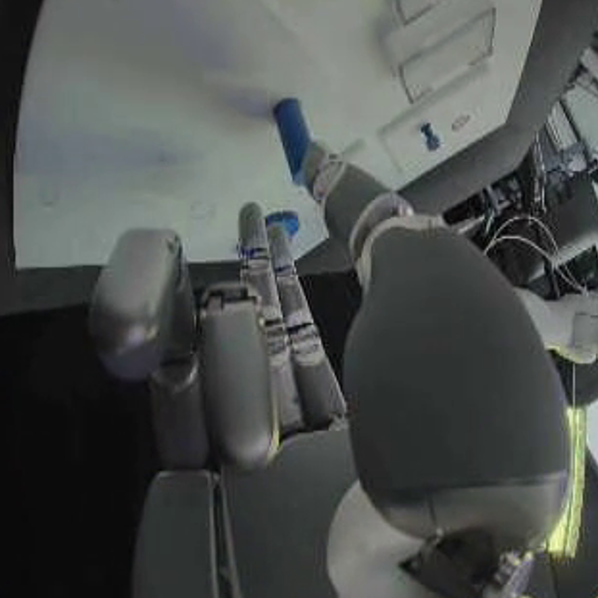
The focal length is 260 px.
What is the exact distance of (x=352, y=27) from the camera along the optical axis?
0.105 metres

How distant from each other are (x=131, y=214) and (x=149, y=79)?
4.12 inches

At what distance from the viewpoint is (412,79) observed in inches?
4.99

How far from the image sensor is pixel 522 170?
0.531 m

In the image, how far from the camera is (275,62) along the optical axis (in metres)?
0.115

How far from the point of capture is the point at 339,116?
16.9 cm

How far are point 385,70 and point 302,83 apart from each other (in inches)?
2.25

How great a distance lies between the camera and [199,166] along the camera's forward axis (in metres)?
0.166

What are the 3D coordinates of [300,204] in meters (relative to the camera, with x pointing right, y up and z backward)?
(0.001, 0.083, -0.281)

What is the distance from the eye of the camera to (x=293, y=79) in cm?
12.8

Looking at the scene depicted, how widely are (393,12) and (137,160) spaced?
0.162m

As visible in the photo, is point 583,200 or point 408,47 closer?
point 408,47

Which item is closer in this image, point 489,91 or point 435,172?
point 489,91

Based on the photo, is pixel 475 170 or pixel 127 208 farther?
pixel 475 170

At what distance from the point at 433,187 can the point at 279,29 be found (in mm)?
399

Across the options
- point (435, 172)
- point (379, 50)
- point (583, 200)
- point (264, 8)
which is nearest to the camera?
point (264, 8)

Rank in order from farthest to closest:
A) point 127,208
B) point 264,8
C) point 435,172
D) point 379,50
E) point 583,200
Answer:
point 583,200 > point 435,172 > point 127,208 > point 379,50 > point 264,8

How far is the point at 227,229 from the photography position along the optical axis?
26.9 centimetres

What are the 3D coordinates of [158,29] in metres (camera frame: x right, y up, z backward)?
(-0.064, 0.086, -0.079)

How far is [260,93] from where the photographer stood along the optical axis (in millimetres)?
130

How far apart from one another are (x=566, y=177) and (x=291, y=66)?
1.723 meters

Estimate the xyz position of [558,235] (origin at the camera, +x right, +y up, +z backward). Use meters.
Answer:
(1.424, 0.264, -0.939)

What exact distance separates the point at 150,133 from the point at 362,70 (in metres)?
0.130
